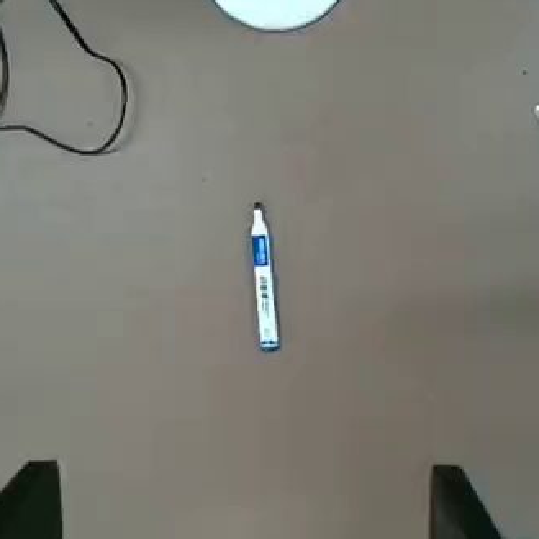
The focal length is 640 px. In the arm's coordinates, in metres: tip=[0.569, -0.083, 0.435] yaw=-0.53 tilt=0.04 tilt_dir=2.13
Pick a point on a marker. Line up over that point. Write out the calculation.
Marker: pixel (259, 233)
Going straight down, the gripper lands at: (300, 273)
Gap right in the image ~ -0.036 m
Gap up in the image ~ 0.037 m
Image right, in the arm's axes = (cos(yaw), sin(yaw)) = (cos(-0.53), sin(-0.53)) = (0.863, -0.506)
Image up, in the arm's axes = (-sin(yaw), cos(yaw)) = (0.506, 0.863)
Move = gap right * image right + gap up * image up = -0.036 * (0.863, -0.506) + 0.037 * (0.506, 0.863) = (-0.012, 0.050) m
Goal = tip + move = (0.569, -0.083) + (-0.012, 0.050) = (0.557, -0.033) m
Distance to move = sqrt((-0.012)**2 + 0.050**2) = 0.051 m
Lined up before the move (within 0.02 m)? 0.051 >= 0.02, so no
